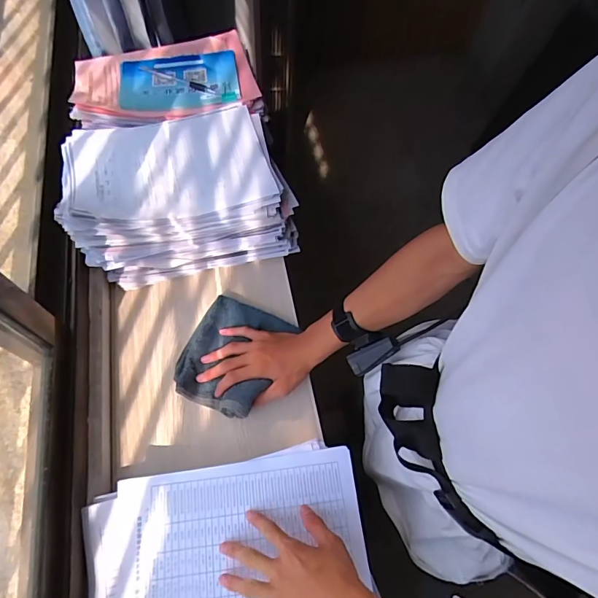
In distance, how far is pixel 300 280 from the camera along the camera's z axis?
80.51 inches

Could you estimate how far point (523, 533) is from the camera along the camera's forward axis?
1.126ft

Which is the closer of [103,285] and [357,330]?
[357,330]

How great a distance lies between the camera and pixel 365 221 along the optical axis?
2.108 meters

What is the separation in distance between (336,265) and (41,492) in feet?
5.588

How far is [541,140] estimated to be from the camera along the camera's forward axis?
12.44 inches

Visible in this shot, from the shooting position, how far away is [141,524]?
0.529 metres

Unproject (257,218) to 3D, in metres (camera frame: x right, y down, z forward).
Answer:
(-0.065, -0.127, 0.662)

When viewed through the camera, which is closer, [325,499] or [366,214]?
[325,499]

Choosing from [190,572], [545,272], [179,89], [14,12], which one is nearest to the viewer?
[545,272]

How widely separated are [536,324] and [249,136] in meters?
0.582

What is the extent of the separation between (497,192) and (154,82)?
2.281 ft

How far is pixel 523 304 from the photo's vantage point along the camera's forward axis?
316mm

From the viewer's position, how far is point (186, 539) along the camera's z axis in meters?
0.522

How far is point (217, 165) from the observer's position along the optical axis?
2.293 ft

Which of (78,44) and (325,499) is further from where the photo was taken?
(78,44)

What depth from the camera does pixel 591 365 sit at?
26.7 cm

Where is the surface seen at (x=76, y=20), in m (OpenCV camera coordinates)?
(-0.426, -0.532, 0.804)

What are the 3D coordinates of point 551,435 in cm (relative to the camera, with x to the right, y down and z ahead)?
(17.5, 9.5, 29.1)

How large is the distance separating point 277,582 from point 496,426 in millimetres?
283

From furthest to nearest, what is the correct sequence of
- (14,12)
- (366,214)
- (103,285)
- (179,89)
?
(366,214) → (14,12) → (179,89) → (103,285)

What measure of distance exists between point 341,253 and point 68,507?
1.719 m

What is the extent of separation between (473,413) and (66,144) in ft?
2.415
